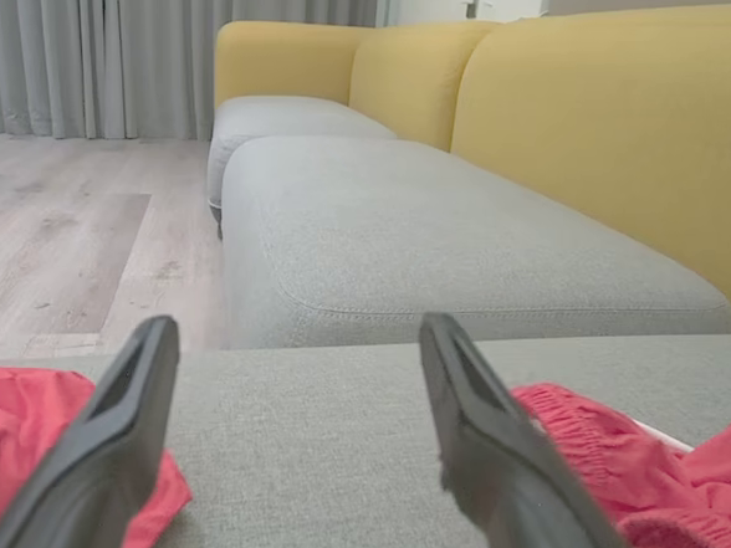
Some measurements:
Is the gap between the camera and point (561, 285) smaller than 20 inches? no
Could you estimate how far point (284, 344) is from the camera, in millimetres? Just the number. 618
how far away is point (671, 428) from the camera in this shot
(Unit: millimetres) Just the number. 363
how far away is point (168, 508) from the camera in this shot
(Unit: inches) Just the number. 9.0
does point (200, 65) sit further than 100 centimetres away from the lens yes
